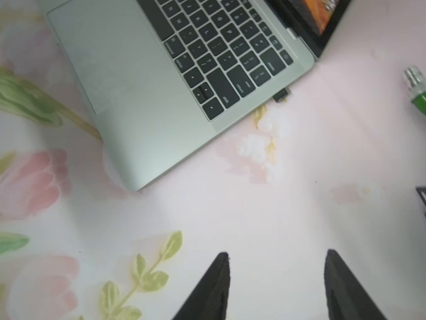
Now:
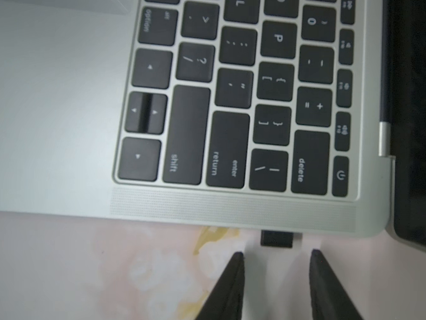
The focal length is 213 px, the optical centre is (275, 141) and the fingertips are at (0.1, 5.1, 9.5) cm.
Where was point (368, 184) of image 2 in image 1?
[297, 51]
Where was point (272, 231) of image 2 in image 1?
[276, 94]
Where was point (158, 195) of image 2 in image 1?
[228, 114]
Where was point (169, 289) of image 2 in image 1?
[257, 147]
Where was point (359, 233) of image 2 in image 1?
[307, 69]
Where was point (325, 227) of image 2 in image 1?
[293, 77]
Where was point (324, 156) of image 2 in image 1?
[275, 55]
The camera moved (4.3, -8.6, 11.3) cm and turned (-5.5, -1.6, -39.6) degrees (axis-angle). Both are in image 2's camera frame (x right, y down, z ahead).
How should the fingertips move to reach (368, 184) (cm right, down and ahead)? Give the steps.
Match in image 1: (297, 51)
Lens distortion: small, but non-square pixels can throw off triangulation
Depth ≈ 9.7 cm
Right of the camera = (x - centre x) × depth / focal length = (368 - 275) × 9.7 / 213 = 4.2 cm
Down from the camera = (y - centre y) × depth / focal length = (184 - 141) × 9.7 / 213 = 2.0 cm
From the fingertips = (right, down, depth) - fingertips = (4.2, 2.0, 9.7) - (0.1, 5.1, 9.5) = (4.1, -3.1, 0.2) cm
Between the fingers? no
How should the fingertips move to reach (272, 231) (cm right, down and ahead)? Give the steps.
Match in image 1: (276, 94)
Lens distortion: small, but non-square pixels can throw off triangulation
Depth ≈ 9.4 cm
Right of the camera ≈ -0.1 cm
Down from the camera ≈ 3.7 cm
From the fingertips = (right, down, depth) - fingertips = (-0.1, 3.7, 9.4) - (0.1, 5.1, 9.5) = (-0.2, -1.4, -0.1) cm
Between the fingers? maybe
